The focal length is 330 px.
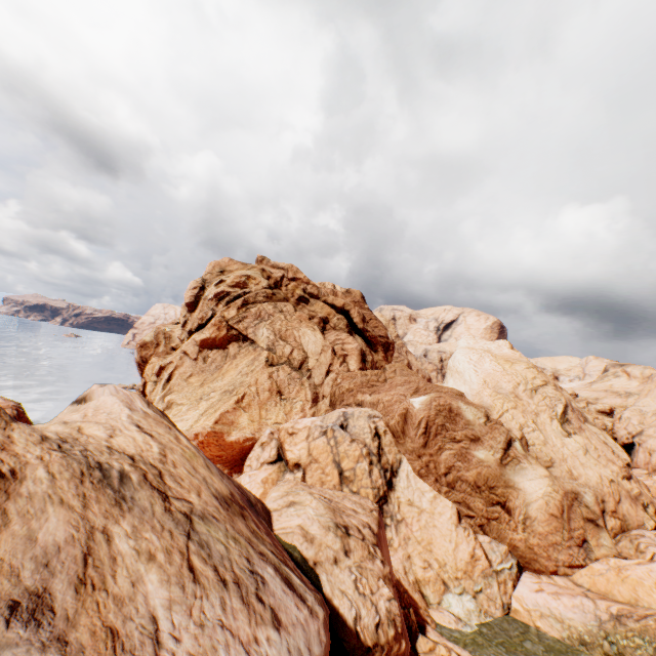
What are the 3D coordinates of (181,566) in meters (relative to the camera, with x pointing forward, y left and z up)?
(3.11, 1.38, -2.26)

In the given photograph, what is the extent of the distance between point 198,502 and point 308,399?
32659 mm

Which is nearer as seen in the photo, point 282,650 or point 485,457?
point 282,650

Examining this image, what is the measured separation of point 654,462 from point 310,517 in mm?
65388

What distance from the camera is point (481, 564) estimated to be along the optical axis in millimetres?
23172

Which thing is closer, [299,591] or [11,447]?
[11,447]

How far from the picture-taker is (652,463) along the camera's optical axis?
48.9 metres

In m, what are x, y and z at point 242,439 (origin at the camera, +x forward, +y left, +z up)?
(31.91, 8.33, -10.82)

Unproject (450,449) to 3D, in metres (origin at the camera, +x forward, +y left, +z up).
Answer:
(27.38, -10.22, -10.14)

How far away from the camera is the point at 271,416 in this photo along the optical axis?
3359cm

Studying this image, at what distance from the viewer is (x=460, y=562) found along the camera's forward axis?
2314 cm

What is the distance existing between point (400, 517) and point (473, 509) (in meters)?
5.87

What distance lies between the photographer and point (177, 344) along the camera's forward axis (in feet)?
145

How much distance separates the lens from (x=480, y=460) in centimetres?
2688

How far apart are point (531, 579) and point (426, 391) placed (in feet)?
50.1

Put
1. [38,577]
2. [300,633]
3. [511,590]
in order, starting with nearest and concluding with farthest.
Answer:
[38,577], [300,633], [511,590]

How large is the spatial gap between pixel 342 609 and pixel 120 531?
485 centimetres

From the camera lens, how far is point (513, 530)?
24906mm

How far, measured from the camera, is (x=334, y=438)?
28.0 m

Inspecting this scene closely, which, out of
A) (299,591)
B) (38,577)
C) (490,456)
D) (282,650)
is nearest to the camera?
(38,577)

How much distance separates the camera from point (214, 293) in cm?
3947

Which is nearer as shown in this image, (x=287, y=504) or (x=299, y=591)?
(x=299, y=591)

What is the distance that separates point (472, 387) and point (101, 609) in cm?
3943
